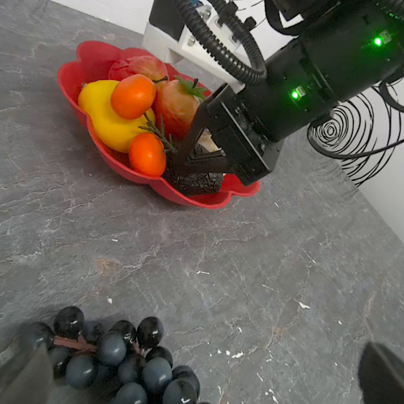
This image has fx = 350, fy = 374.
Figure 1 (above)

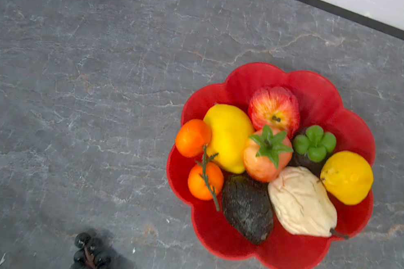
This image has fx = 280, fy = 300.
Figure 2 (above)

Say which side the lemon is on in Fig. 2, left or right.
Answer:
Right
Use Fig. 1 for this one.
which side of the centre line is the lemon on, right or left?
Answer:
Left
